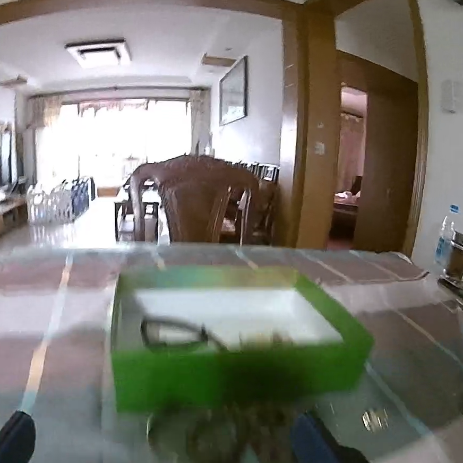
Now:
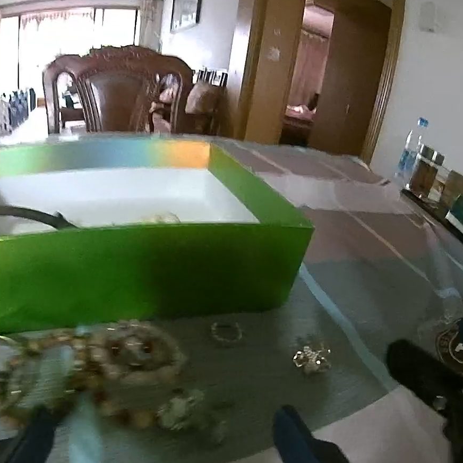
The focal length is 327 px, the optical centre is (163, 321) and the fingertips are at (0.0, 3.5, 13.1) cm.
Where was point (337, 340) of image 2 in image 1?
[390, 408]
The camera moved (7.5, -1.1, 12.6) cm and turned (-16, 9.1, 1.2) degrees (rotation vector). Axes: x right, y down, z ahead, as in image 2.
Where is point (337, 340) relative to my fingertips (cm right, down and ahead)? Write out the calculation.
In image 1: (390, 408)
Lens distortion: too large to triangulate
Estimated depth ≈ 22.7 cm
Right of the camera ≈ 13.5 cm
Down from the camera ≈ 1.5 cm
From the fingertips = (right, down, depth) - fingertips = (13.5, 1.5, 22.7) - (0.0, 3.5, 13.1) = (13.5, -2.0, 9.6) cm
Is that point where the fingertips would close? no
